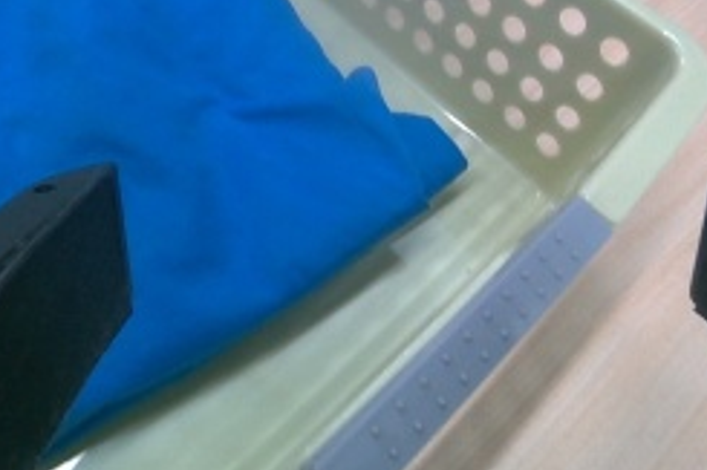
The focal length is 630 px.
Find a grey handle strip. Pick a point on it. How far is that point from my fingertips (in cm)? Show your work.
Where the fingertips would meet: pixel (400, 189), depth ≈ 11.4 cm
Grey handle strip: pixel (471, 353), depth ≈ 11.3 cm
Ahead = object depth - fingertip depth = 11.3 - 11.4 = -0.1 cm
Right of the fingertips ≈ 1.3 cm
Down from the fingertips ≈ 3.0 cm
Total distance = √(ahead² + right² + down²) = √((-0.1)² + 1.3² + 3.0²) = 3.3 cm
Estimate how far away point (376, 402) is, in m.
0.106
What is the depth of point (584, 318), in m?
0.209
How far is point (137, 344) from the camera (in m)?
0.163
